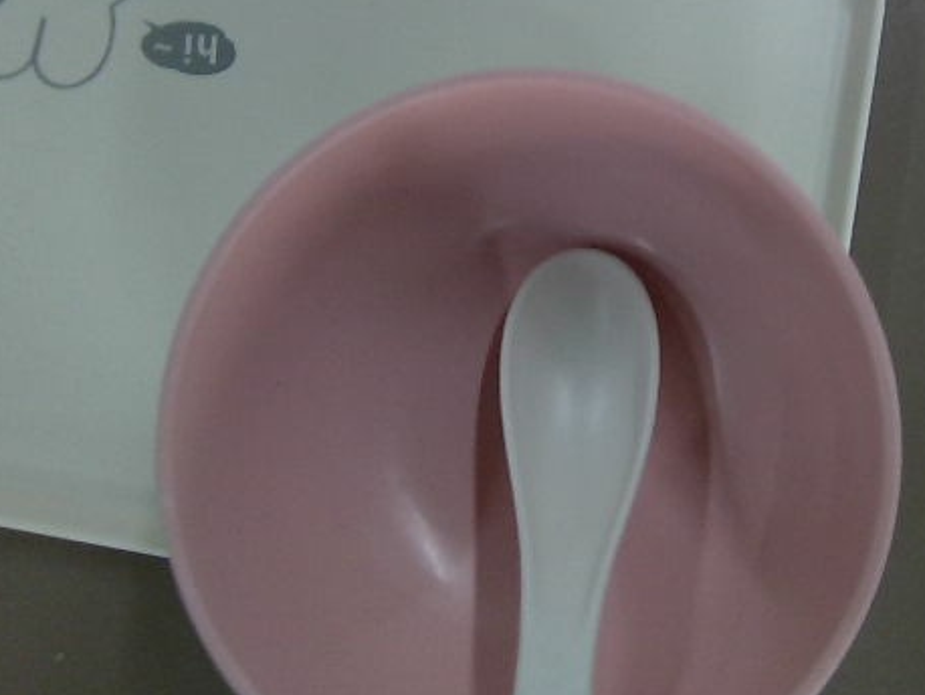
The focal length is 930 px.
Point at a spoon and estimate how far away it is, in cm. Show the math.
Location: (580, 346)
Opposite edges: (511, 474), (639, 474)
Size in pixels = 639 - 511 = 128 px
Physical size: about 3.0 cm
Depth = focal length * physical size / size in pixels = 930 * 3.0 / 128 = 21.8 cm
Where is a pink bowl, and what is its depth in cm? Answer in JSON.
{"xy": [338, 483], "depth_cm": 21.1}
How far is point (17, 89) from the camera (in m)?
0.28
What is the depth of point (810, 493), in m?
0.19
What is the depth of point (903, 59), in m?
0.29
